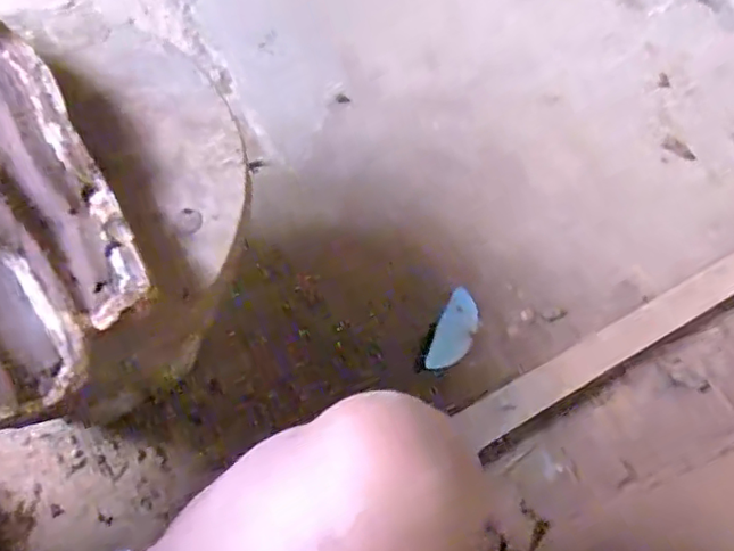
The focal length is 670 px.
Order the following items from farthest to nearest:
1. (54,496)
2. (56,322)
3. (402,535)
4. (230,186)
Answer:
(54,496) > (230,186) > (56,322) > (402,535)

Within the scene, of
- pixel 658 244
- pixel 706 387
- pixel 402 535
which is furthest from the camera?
pixel 658 244

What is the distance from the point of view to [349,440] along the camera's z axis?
338 mm

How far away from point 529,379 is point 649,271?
0.824 feet

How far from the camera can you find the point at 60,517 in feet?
2.42

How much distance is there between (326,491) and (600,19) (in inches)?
40.75

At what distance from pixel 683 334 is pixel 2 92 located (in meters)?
0.80

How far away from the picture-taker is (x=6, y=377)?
1.574ft

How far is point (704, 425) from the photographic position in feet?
2.65

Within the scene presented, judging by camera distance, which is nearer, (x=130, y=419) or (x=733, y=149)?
(x=130, y=419)

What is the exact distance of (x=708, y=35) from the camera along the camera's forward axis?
44.19 inches

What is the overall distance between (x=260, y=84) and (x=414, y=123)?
240 mm

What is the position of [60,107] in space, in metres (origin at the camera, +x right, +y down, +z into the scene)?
(-0.247, -0.136, 0.543)

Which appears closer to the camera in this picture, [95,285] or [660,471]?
[95,285]

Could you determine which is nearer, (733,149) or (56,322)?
(56,322)

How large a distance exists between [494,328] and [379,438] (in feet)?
1.81

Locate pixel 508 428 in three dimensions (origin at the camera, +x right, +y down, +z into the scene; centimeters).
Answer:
(16.3, 17.7, 77.5)

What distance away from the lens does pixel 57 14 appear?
1.10 m

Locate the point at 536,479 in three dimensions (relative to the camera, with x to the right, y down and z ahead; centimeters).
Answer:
(19.3, 23.3, 76.3)

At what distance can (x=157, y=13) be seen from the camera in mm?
1073

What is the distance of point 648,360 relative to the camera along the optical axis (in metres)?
0.84

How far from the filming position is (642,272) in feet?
2.94

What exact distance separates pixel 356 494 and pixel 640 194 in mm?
784
